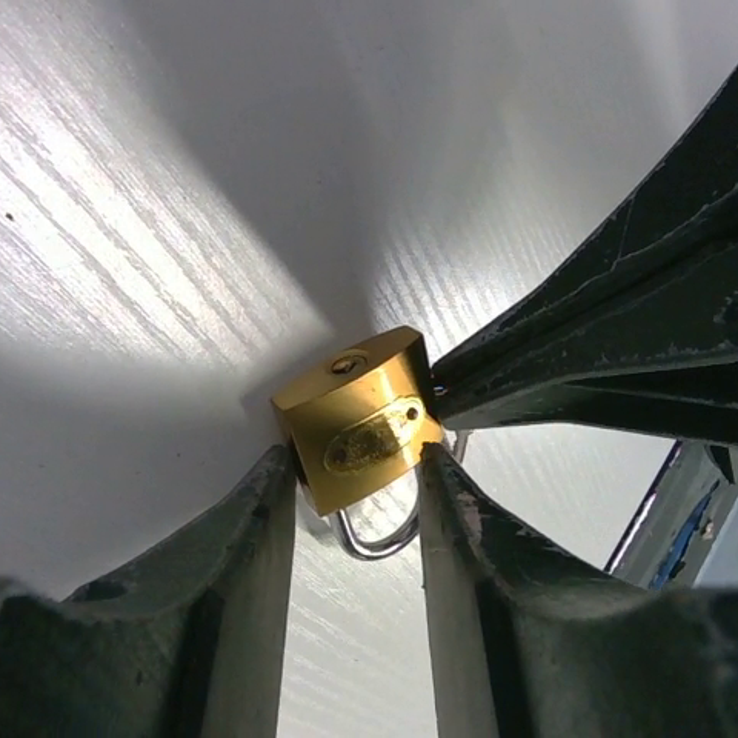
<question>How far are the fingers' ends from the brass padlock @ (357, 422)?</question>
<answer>I'd put it at 0.4 in.</answer>
